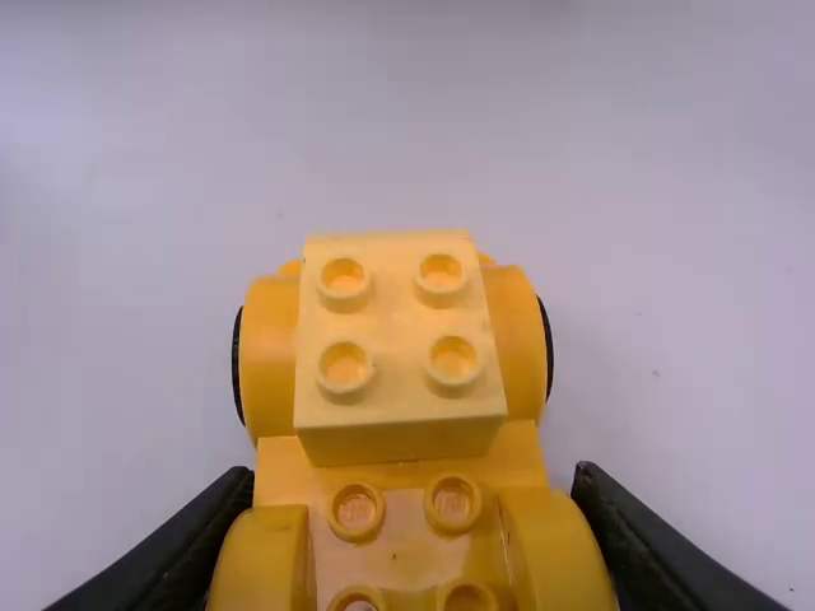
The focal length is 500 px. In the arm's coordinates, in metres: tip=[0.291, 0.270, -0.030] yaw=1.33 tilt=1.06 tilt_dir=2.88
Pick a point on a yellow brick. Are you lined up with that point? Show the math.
Yellow brick: at (397, 376)
Spot straight below the gripper: (412, 494)
Error right in the picture ≈ -0.003 m
Error up in the picture ≈ 0.009 m
Picture right, in the arm's axes = (cos(yaw), sin(yaw)) = (cos(1.33), sin(1.33)) = (0.238, 0.971)
Picture up, in the arm's axes = (-sin(yaw), cos(yaw)) = (-0.971, 0.238)
Move = error right × picture right + error up × picture up = -0.003 × (0.238, 0.971) + 0.009 × (-0.971, 0.238) = (-0.009, -0.001) m
New position = tip + move = (0.291, 0.270) + (-0.009, -0.001) = (0.282, 0.269) m
Length of the move = √((-0.009)² + (-0.001)²) = 0.009 m
Lined up (within 0.02 m)? 0.009 < 0.02, so yes
